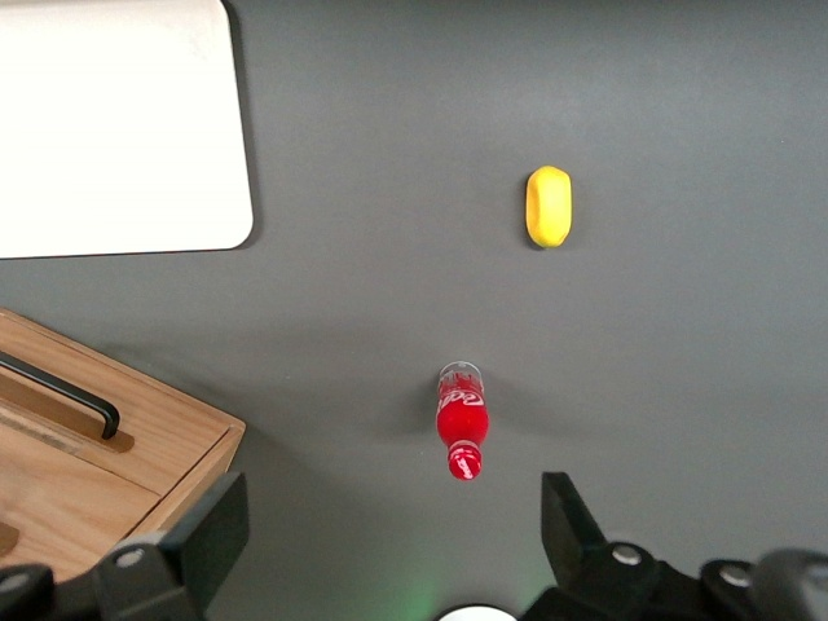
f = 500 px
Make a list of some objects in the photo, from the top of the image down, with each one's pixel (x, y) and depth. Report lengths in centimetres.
1. white rectangular board: [120, 122], 54.0 cm
2. yellow soap bar: [549, 205], 50.0 cm
3. red bottle: [462, 418], 46.6 cm
4. wooden drawer box: [69, 493], 41.5 cm

